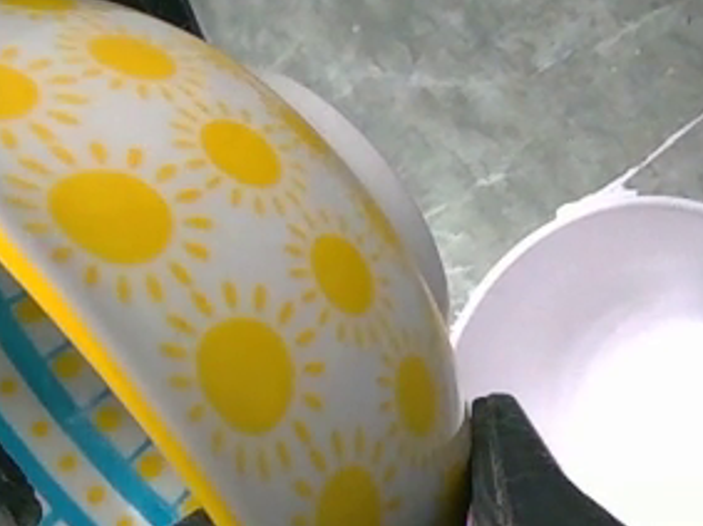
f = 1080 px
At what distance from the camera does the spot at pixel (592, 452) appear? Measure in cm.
30.2cm

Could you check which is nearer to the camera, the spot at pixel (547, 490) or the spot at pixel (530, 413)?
the spot at pixel (547, 490)

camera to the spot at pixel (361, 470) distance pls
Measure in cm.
9.3cm

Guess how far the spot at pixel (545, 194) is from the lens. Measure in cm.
34.1cm

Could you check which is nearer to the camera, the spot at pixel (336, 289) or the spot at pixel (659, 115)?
the spot at pixel (336, 289)

